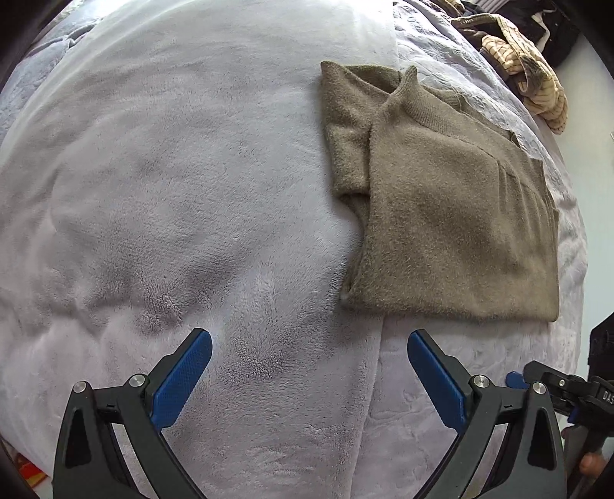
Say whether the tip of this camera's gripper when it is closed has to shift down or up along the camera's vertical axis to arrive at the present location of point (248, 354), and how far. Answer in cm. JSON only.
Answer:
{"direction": "down", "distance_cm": 2.5}

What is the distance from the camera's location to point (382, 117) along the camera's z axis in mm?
185

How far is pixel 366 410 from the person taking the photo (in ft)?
0.49

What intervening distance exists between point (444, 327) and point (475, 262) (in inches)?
3.03

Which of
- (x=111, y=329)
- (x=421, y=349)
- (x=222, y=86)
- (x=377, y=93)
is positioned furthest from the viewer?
(x=377, y=93)

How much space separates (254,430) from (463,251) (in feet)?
0.77

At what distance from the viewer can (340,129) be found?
0.593ft

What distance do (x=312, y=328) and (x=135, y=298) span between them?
121 millimetres

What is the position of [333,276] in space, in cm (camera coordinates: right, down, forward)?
(1.7, 1.1, 15.9)

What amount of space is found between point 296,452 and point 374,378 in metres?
0.08

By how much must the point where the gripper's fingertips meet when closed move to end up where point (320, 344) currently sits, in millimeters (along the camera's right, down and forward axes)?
(8, 22, 24)

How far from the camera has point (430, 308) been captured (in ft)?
0.56

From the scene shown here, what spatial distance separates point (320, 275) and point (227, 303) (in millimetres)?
63

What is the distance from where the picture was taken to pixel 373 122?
0.597 feet

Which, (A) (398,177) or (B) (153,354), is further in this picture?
(A) (398,177)

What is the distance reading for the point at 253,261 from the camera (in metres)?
0.15

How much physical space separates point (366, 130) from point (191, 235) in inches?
6.47

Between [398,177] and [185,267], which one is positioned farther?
[398,177]

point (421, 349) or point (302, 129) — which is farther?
point (302, 129)

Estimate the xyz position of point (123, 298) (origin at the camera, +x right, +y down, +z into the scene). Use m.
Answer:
(-0.123, 0.026, 0.121)

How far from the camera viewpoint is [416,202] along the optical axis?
0.18 metres

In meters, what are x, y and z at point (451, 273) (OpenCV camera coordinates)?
(0.126, 0.012, 0.182)

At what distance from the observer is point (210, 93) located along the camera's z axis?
157mm

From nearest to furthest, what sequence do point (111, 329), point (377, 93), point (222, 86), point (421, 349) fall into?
point (421, 349)
point (111, 329)
point (222, 86)
point (377, 93)

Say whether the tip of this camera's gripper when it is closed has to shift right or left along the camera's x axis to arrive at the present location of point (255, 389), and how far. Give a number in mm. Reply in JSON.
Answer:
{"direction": "left", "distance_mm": 36}

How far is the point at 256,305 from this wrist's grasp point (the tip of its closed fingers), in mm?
36

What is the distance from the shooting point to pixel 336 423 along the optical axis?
146mm
